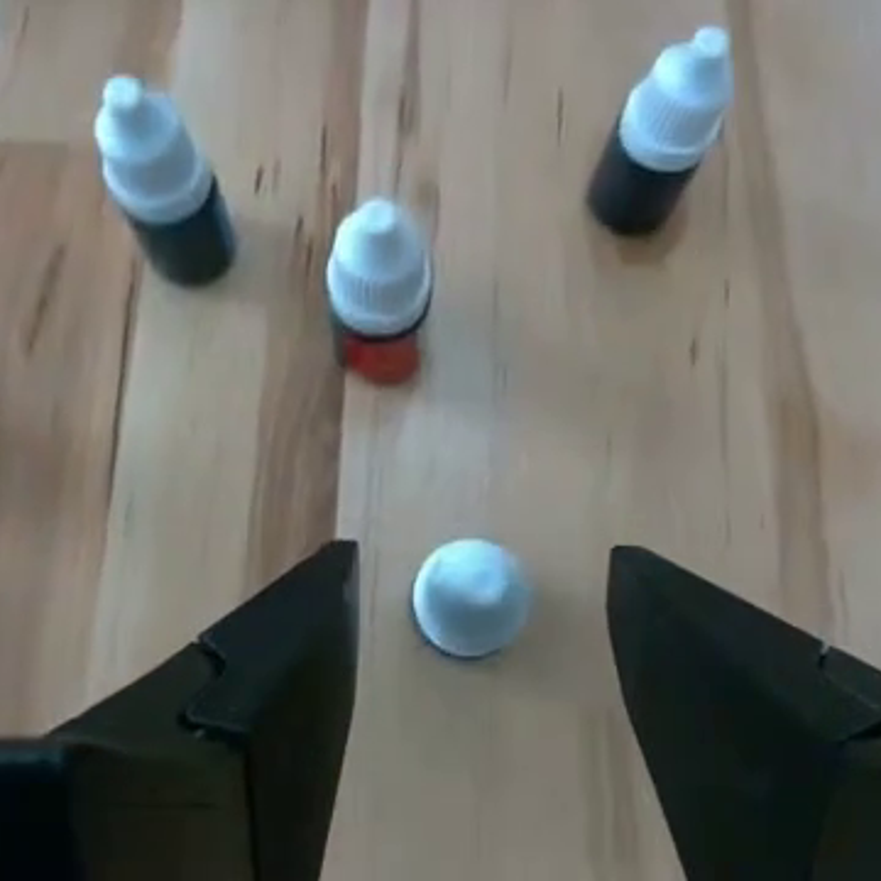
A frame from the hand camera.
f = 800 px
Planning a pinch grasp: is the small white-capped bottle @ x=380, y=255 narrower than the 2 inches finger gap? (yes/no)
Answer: yes
